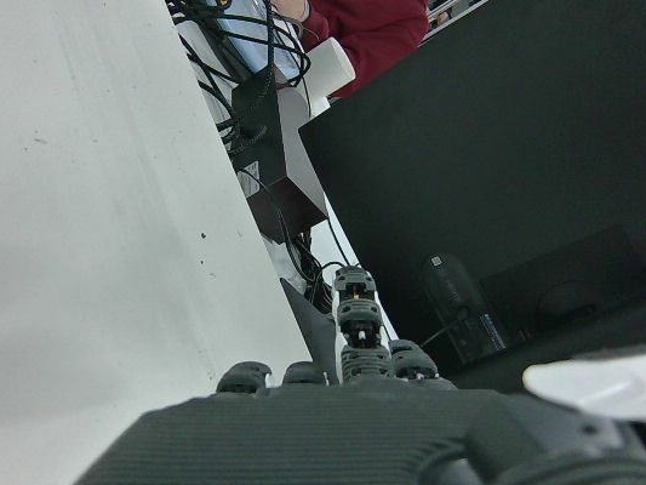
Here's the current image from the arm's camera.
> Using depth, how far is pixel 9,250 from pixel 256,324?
Approximately 181 millimetres.
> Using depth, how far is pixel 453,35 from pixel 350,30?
Approximately 695 millimetres.
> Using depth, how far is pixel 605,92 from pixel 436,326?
Approximately 235 millimetres.
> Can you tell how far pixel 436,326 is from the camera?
Approximately 513 millimetres.
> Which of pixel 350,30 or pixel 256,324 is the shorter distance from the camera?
Pixel 256,324.
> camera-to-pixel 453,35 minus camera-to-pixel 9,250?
Approximately 264 millimetres.
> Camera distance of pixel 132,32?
Approximately 411 millimetres.
